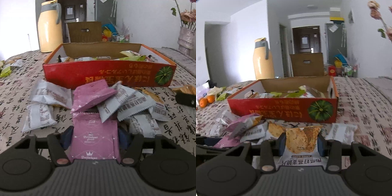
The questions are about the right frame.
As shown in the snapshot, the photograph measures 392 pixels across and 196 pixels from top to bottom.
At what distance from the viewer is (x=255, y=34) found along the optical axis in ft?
8.622

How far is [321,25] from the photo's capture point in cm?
399.2

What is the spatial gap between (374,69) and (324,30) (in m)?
3.949

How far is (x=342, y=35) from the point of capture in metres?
2.531

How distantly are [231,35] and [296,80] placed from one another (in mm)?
3641

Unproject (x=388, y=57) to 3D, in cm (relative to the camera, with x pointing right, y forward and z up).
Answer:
(87.0, 73.4, 41.4)

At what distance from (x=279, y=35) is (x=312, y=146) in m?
3.856

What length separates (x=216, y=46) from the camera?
302.3 centimetres

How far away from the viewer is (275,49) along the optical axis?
311.2 centimetres

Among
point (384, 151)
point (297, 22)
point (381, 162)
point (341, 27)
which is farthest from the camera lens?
point (297, 22)

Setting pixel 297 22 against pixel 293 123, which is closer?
pixel 293 123

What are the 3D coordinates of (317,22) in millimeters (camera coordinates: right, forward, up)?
(944, 3976, 3284)

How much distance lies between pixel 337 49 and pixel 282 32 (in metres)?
2.150

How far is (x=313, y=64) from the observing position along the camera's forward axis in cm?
127.8

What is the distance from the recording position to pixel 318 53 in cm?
126.4

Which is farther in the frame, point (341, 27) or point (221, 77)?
point (221, 77)

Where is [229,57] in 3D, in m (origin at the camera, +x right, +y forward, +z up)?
(-2.123, 3.077, 1.378)

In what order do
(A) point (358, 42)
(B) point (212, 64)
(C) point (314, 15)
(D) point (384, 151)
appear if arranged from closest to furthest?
(D) point (384, 151) → (A) point (358, 42) → (B) point (212, 64) → (C) point (314, 15)

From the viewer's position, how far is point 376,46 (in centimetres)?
95.2

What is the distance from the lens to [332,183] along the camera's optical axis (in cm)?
3.9

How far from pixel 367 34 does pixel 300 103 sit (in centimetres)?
157.6

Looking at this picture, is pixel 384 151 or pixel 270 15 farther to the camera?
pixel 270 15

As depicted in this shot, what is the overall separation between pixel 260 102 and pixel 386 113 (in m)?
0.379
